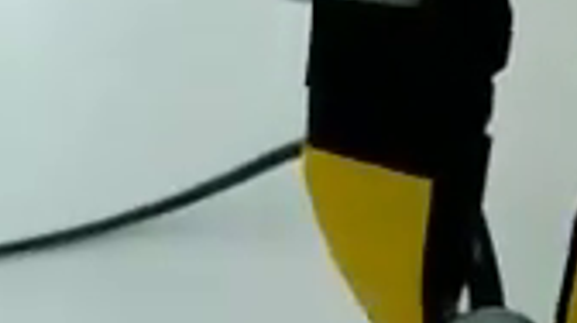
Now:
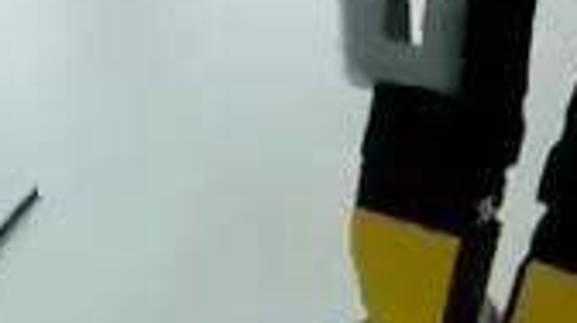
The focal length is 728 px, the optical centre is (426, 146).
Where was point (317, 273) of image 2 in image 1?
[248, 116]
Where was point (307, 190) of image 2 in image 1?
[238, 30]
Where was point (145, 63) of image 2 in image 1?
out of view
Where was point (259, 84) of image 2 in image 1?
out of view
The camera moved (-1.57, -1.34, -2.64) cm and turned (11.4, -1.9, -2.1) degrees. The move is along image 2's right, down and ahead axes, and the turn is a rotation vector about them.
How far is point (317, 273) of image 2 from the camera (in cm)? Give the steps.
Same point in image 1: (248, 116)
Lens distortion: small
Without the rotation = (248, 116) rotated by (-11.4, 1.9, 2.1) degrees = (270, 255)
Parallax in x = 270 - 317 = -47 px
Pixels from centre = 270 - 426 = -156 px
Depth = (focal length * move right - pixels from centre * move ahead) / parallax = (728 * (-1.57) - (-156) * (-2.64)) / (-47) = (-1142.96 - 411.84) / (-47) = -1554.8 / (-47) = 33.1 cm
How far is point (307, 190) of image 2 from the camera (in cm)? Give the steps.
Same point in image 1: (238, 30)
Lens distortion: too large to triangulate
Depth by eye ≈ 36.1 cm
